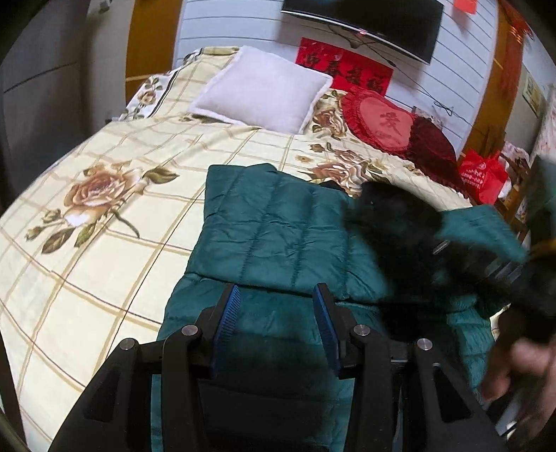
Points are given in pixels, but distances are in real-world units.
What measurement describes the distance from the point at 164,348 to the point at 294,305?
135 mm

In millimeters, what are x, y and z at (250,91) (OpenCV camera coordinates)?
(-89, -439, 605)

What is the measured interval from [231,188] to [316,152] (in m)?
0.37

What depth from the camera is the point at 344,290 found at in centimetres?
18.6

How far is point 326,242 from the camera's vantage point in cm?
21.9

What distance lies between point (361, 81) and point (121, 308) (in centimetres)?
120.0

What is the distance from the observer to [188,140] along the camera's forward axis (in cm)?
43.6

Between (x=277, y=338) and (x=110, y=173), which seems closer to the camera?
(x=277, y=338)

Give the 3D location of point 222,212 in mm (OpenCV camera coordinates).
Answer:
(-59, -14, 223)

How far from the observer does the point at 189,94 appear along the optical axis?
66.3cm

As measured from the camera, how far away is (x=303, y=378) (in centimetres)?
13.3

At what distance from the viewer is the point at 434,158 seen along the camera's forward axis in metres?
0.86

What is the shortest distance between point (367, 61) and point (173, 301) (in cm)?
118.7

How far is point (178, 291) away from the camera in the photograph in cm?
17.2

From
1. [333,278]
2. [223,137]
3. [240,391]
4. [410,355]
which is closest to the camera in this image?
[410,355]

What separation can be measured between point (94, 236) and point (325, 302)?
0.967 ft

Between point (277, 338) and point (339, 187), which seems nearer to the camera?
point (277, 338)

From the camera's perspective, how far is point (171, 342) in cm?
6.5

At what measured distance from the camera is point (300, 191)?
266 millimetres

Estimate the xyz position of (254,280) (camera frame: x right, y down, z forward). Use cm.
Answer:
(-2.1, 4.7, 18.3)

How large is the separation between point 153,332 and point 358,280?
20.0cm

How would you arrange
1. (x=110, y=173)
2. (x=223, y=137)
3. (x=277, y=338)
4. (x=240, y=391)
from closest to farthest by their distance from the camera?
(x=240, y=391)
(x=277, y=338)
(x=110, y=173)
(x=223, y=137)

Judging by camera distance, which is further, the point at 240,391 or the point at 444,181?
the point at 444,181
